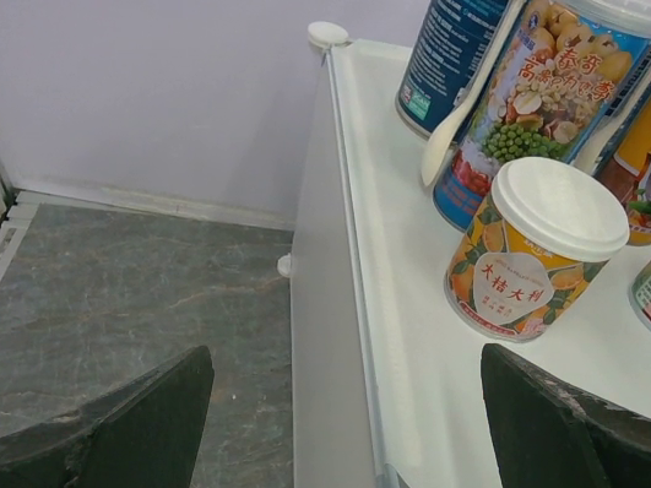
**Question:** Determine whether the gripper is lined up with the blue can at (457, 30) to a tolerance of 0.05 meters.
**Answer:** No.

**Question:** Are my fingertips within 0.3 meters of the colourful can at (547, 227)?
**Answer:** Yes.

**Question:** Camera distance of the blue can at (457, 30)? Roughly is fine.
**Answer:** 0.30 meters.

